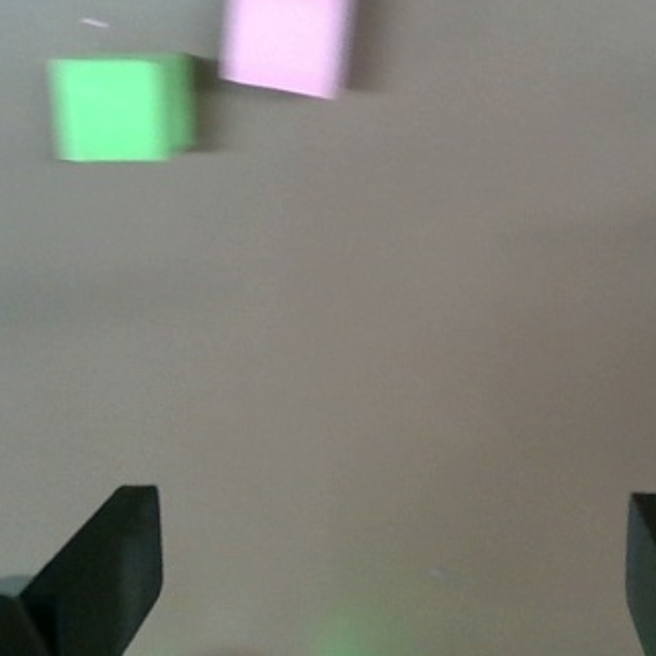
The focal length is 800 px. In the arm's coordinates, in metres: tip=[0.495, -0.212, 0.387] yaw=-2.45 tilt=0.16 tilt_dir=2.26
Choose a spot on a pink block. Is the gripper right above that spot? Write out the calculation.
Pink block: pixel (285, 27)
Spot straight below the gripper: (429, 181)
Offset right in the image: about -0.079 m
Offset up in the image: about 0.103 m
Image right, in the arm's axes = (cos(yaw), sin(yaw)) = (cos(-2.45), sin(-2.45)) = (-0.770, -0.638)
Image up, in the arm's axes = (-sin(yaw), cos(yaw)) = (0.638, -0.770)
Move = offset right * image right + offset up * image up = -0.079 * (-0.770, -0.638) + 0.103 * (0.638, -0.770) = (0.127, -0.029) m
New position = tip + move = (0.495, -0.212) + (0.127, -0.029) = (0.622, -0.241) m
Length of the move = sqrt(0.127^2 + (-0.029)^2) = 0.130 m
Lined up (within 0.02 m)? 0.130 >= 0.02, so no
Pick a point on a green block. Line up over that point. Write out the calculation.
Green block: pixel (121, 109)
Spot straight below the gripper: (429, 181)
Offset right in the image: about -0.180 m
Offset up in the image: about 0.058 m
Image right, in the arm's axes = (cos(yaw), sin(yaw)) = (cos(-2.45), sin(-2.45)) = (-0.770, -0.638)
Image up, in the arm's axes = (-sin(yaw), cos(yaw)) = (0.638, -0.770)
Move = offset right * image right + offset up * image up = -0.180 * (-0.770, -0.638) + 0.058 * (0.638, -0.770) = (0.176, 0.070) m
New position = tip + move = (0.495, -0.212) + (0.176, 0.070) = (0.671, -0.142) m
Length of the move = sqrt(0.176^2 + 0.070^2) = 0.189 m
Already lined up (within 0.02 m)? 0.189 >= 0.02, so no
